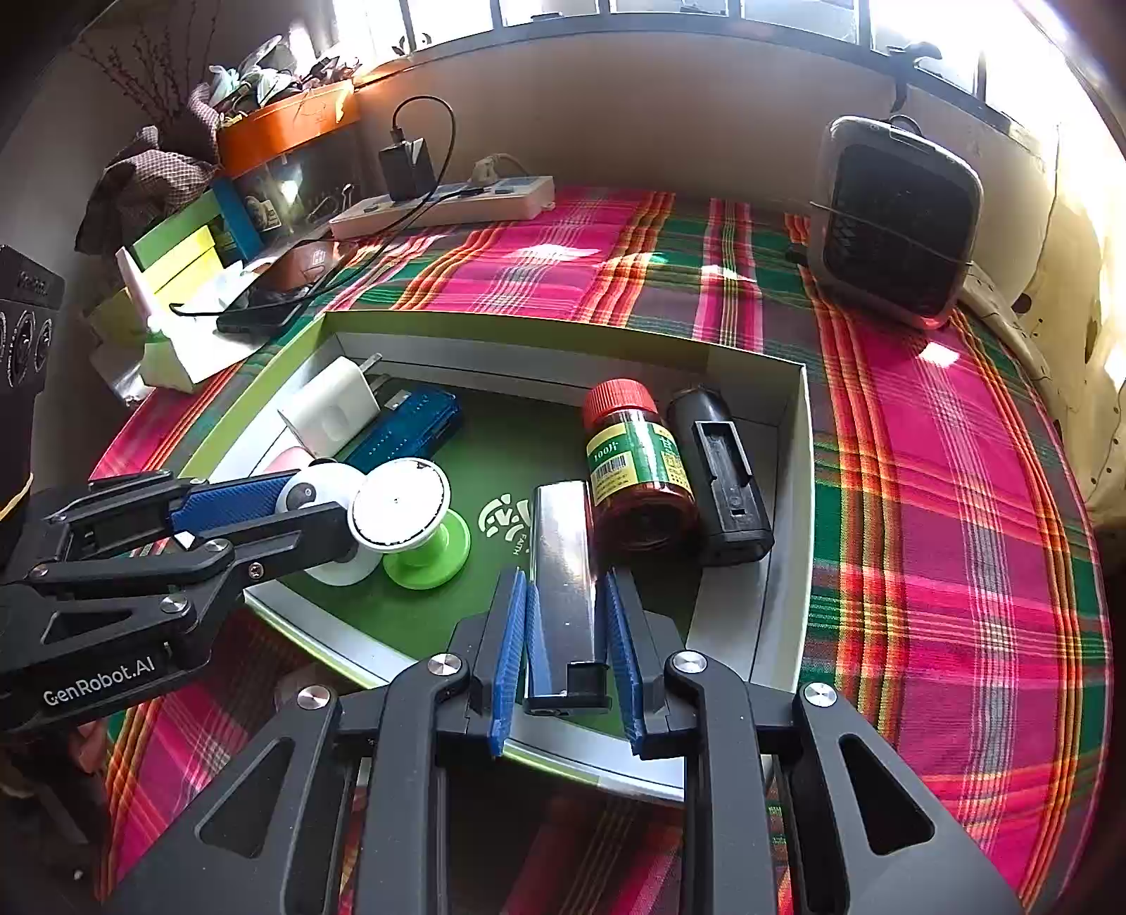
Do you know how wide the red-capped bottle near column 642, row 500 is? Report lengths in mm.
29 mm

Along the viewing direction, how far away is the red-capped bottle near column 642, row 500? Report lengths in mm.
121 mm

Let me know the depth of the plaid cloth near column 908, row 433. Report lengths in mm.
163 mm

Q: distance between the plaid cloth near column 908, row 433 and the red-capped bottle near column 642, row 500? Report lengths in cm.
15.8 cm

